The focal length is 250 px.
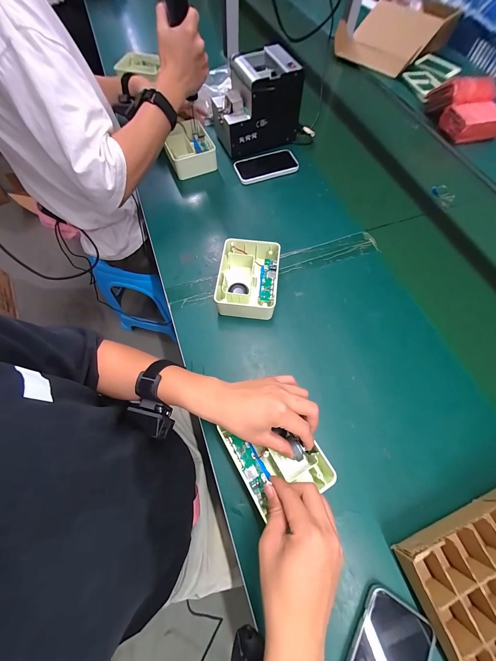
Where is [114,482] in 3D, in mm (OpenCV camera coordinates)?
(-130, 149, 243)

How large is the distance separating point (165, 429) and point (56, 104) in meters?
0.501

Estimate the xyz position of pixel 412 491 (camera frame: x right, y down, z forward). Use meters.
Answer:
(0.230, 0.225, 0.347)

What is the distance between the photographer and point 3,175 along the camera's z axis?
4.252ft

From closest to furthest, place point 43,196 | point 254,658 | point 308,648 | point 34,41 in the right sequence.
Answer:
point 308,648, point 254,658, point 34,41, point 43,196

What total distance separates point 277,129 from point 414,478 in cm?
76.2

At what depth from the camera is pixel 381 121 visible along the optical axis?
898mm

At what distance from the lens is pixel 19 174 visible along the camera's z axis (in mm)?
562

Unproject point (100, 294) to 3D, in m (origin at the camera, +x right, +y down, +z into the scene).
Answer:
(-0.583, -0.141, 0.980)

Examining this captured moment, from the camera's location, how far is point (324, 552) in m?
0.227

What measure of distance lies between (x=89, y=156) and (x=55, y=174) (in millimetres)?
130

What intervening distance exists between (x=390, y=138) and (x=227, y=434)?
1118mm

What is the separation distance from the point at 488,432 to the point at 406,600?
0.263 m

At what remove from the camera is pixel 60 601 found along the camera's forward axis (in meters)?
0.160

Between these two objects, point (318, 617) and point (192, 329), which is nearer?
point (318, 617)

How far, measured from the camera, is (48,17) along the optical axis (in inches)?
13.86

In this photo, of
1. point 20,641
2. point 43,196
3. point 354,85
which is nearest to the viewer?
point 20,641

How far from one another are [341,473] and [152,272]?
29.90 inches

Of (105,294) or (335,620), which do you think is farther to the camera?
(105,294)

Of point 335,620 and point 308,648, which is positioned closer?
point 308,648

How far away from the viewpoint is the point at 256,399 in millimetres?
304

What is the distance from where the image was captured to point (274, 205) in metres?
0.584

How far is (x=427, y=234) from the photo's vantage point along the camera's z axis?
1.839 feet
